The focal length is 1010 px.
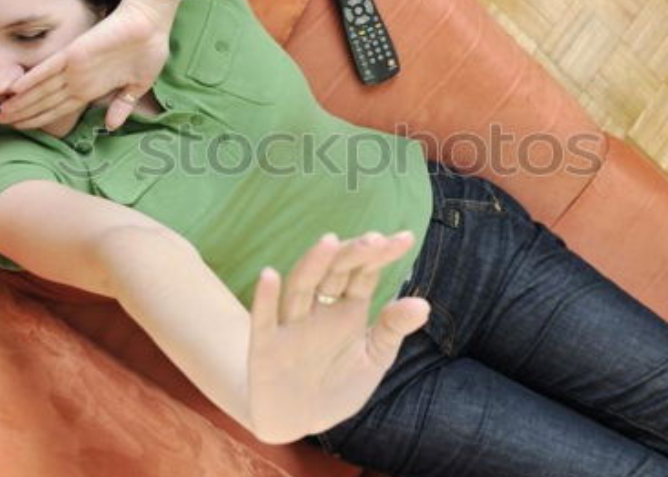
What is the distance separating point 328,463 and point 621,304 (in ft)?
1.69

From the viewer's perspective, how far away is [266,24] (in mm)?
1528

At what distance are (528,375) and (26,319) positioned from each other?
74 cm

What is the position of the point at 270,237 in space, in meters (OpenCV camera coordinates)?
(-0.09, 0.00, 1.38)

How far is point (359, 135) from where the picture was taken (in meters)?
1.49

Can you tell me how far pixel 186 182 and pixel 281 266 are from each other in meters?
0.18

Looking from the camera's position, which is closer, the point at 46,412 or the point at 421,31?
the point at 46,412

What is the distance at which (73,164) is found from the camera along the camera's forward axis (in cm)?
128

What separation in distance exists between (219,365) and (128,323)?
2.08 ft

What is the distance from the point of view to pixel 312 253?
80cm

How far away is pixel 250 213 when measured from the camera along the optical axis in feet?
4.49

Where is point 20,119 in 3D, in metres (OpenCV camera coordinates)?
(-0.38, -0.14, 1.21)

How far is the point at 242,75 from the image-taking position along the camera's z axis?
1346 millimetres

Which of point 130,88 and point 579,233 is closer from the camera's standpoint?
point 130,88

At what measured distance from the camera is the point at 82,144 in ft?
4.23

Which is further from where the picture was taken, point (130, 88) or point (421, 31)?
point (421, 31)

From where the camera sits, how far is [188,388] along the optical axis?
154 cm

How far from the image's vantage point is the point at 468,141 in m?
1.67

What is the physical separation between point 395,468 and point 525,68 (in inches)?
27.3

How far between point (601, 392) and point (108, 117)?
82 centimetres

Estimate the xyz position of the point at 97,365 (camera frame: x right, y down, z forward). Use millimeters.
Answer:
(-319, 169, 1372)
